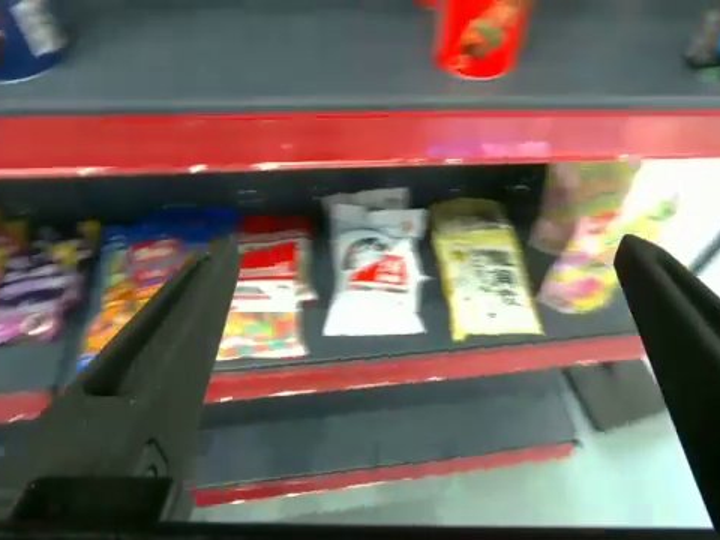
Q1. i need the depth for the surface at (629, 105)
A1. 37.9cm

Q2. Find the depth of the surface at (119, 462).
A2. 6.8cm

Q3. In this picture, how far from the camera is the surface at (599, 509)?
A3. 118.6cm

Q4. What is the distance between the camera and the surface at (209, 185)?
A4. 80.5cm

